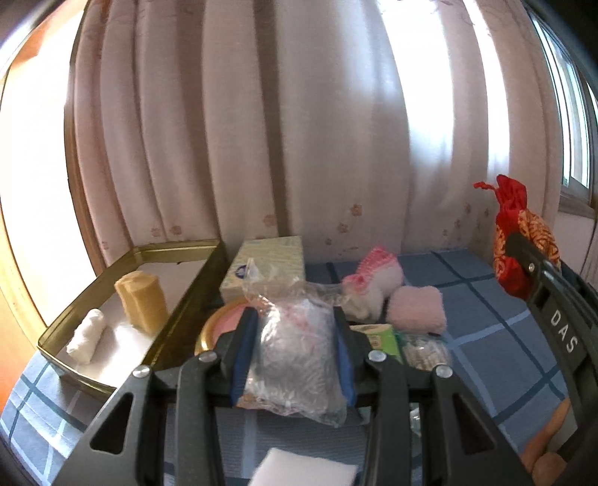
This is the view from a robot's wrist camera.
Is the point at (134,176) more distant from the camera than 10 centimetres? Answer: yes
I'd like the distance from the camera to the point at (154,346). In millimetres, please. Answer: 157 millimetres
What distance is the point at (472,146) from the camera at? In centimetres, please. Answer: 27 centimetres
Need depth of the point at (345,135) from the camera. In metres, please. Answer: 0.28 metres
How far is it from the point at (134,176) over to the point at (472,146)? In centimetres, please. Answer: 57 centimetres
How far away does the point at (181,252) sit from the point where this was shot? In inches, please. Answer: 15 inches
